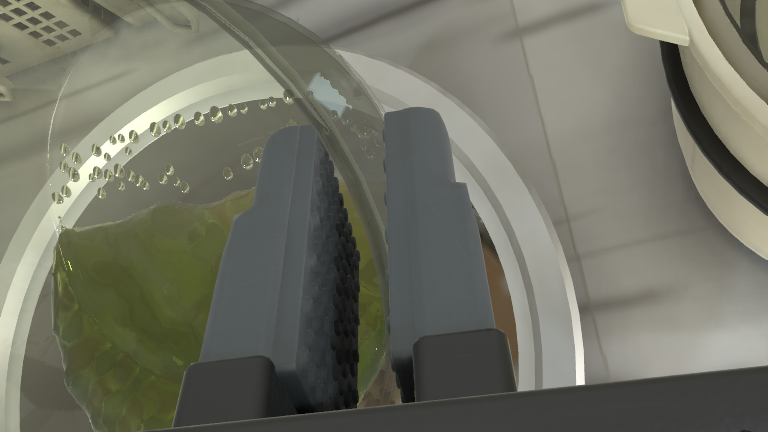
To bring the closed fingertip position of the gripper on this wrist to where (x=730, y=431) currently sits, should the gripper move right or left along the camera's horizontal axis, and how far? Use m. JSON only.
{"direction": "right", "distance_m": 0.034}

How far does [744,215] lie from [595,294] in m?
0.094

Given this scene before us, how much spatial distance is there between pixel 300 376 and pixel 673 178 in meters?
0.289

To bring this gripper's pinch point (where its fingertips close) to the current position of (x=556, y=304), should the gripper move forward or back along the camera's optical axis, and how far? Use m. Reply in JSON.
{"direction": "forward", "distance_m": 0.065}

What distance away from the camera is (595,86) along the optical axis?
350 mm

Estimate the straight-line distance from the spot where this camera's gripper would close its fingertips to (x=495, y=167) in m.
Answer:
0.092

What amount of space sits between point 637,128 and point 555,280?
0.565 ft

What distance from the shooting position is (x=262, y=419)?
2.74 inches

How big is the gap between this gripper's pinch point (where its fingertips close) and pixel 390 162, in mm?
25

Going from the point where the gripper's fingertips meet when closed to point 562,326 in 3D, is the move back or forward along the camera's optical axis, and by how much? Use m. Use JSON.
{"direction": "forward", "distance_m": 0.063}

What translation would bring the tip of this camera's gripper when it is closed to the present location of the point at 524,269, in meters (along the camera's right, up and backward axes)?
(0.047, -0.022, -0.074)

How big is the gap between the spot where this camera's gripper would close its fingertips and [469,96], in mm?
256

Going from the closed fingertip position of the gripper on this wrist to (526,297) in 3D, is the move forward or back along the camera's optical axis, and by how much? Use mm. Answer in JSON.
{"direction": "forward", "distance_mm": 75}

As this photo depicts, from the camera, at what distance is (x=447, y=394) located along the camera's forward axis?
7.3 centimetres

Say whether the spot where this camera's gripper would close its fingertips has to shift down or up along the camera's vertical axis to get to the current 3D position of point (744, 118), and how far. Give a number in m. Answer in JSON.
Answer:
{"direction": "up", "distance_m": 0.020}

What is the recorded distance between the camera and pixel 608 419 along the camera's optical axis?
0.062 metres

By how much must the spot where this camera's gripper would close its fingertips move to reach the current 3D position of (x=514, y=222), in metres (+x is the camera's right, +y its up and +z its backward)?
(0.044, -0.007, -0.076)

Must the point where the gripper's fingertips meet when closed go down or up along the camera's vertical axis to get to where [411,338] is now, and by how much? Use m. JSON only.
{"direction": "down", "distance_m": 0.020}

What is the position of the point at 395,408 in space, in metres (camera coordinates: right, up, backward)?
(0.001, -0.020, -0.067)

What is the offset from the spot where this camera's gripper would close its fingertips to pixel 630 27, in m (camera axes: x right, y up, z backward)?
(0.070, 0.047, -0.048)
